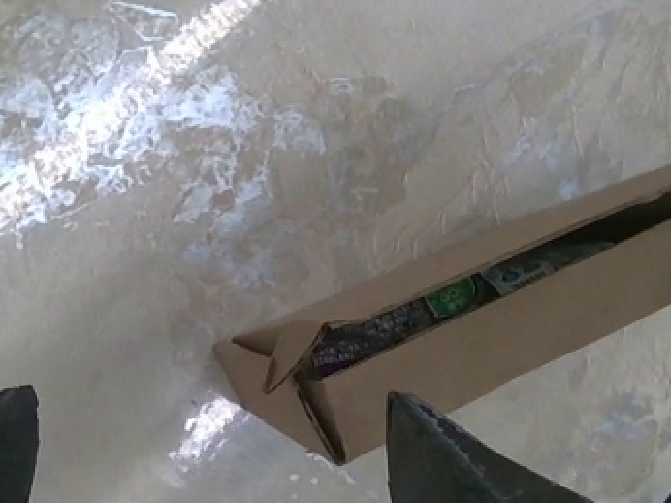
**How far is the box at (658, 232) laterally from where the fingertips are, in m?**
My estimate is 0.119 m to the right.

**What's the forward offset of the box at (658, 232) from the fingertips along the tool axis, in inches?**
Something like 2.5 in.

